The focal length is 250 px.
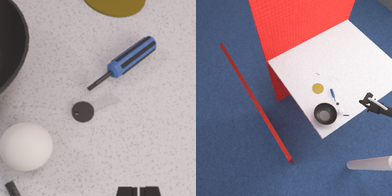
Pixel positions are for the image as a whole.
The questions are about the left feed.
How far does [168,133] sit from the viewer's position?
0.266 metres

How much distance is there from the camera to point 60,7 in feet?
1.128

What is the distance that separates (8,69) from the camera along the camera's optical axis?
0.272 meters

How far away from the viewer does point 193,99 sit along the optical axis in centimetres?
29.0

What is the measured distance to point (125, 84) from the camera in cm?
29.4

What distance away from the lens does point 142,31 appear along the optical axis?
13.23 inches

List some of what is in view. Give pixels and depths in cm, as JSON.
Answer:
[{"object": "ball", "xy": [25, 146], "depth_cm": 20.8}, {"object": "screwdriver", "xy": [127, 59], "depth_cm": 28.8}]

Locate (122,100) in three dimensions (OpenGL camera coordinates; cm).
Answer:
(2.9, -0.3, -28.3)

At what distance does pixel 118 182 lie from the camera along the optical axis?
23.7 centimetres

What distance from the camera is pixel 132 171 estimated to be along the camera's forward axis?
0.243 m
